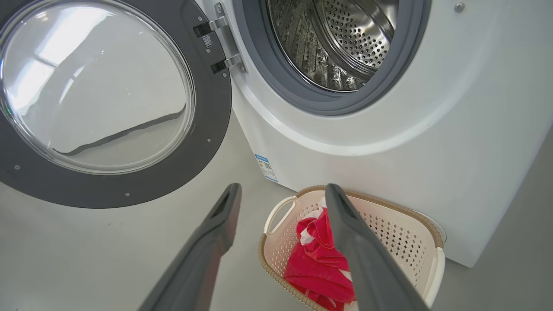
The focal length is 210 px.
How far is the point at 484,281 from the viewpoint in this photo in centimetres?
34.8

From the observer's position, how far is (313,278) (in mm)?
375

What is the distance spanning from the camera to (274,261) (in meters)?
0.430

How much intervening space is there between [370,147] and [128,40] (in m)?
0.480

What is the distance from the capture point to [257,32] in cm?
45.3

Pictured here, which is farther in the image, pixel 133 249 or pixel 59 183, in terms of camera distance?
pixel 133 249

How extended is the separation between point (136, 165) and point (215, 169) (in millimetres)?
501

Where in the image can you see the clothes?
(315,259)

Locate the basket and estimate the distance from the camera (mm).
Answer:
[388, 229], 425 mm

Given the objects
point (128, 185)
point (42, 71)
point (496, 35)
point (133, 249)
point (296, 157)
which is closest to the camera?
point (496, 35)

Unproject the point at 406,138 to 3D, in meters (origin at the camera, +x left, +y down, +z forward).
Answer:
(-0.192, -0.024, 0.309)

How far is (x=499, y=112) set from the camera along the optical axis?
0.208 meters

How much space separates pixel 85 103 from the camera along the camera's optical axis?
0.386 m

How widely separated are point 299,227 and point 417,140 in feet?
1.018

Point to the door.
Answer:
(108, 185)

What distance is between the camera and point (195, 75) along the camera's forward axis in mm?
447

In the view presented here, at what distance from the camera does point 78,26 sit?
33.3cm

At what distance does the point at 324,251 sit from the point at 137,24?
531 millimetres

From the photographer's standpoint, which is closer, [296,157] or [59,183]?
[59,183]

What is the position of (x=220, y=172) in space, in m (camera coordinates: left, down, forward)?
(0.234, 0.075, 0.903)
